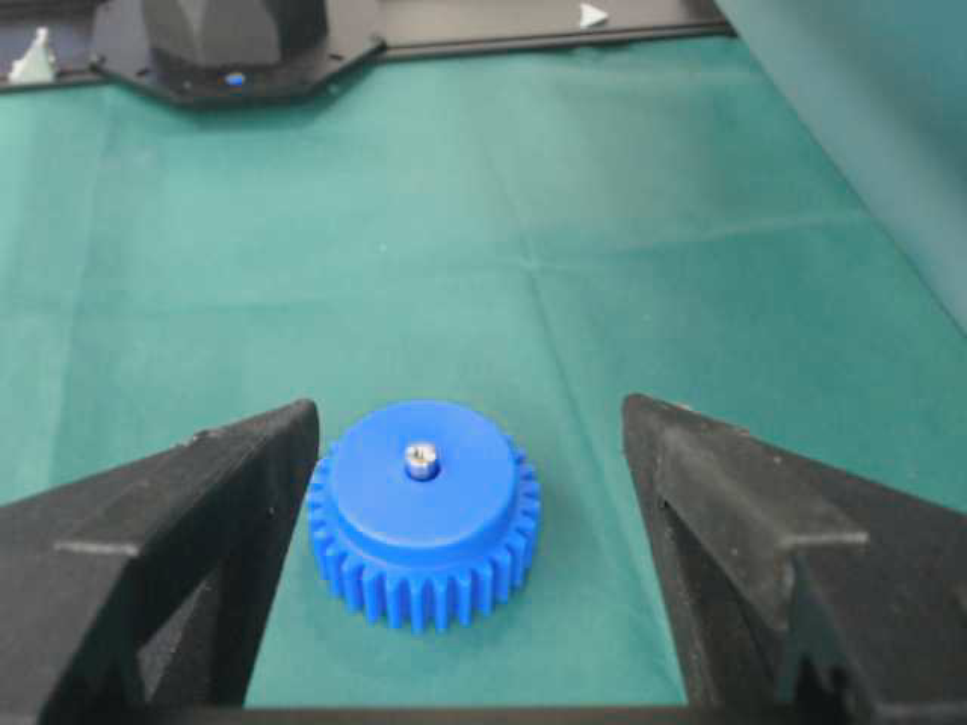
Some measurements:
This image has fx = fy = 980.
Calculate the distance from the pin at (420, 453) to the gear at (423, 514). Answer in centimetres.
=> 2.6
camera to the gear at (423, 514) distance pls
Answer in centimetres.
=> 36.2
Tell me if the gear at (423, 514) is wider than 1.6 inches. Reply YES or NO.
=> YES
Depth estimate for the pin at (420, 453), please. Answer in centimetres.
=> 37.6
